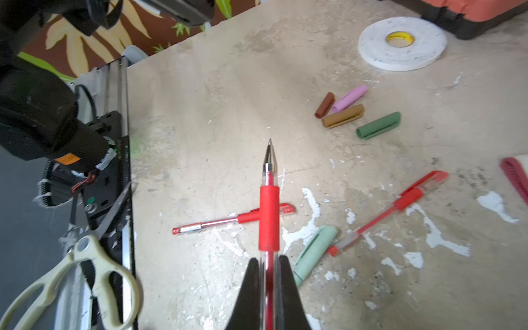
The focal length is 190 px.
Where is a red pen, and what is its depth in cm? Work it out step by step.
Position in the image: (428, 183)
Endpoints: (328, 251), (445, 171)
Size in the image = sqrt((445 - 328)**2 + (251 - 171)**2) = 142 px
Real size ~ 14.8 cm
Depth = focal length * real size / size in the image = 190 * 14.8 / 142 = 19.8 cm
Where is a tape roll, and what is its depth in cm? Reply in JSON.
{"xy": [417, 32], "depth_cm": 29.9}
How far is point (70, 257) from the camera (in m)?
0.23
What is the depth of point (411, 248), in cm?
17.8
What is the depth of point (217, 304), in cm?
18.8
